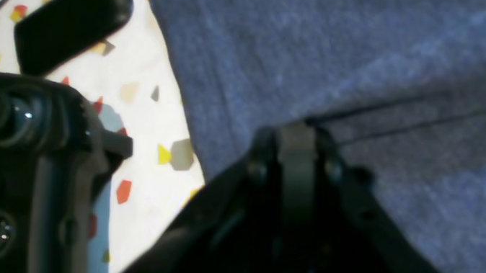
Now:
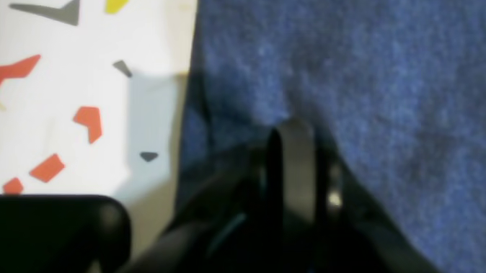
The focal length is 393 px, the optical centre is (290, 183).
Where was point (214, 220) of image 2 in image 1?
on the gripper
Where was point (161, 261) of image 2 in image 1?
on the gripper
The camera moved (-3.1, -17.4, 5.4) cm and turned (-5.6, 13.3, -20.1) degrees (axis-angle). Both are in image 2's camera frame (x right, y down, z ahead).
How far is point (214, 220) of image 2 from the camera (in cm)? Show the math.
Same point in image 1: it moves with the camera, so can't triangulate
Depth by eye ≈ 8.7 cm
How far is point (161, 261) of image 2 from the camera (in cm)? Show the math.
Same point in image 1: it moves with the camera, so can't triangulate
Depth by eye ≈ 7.3 cm
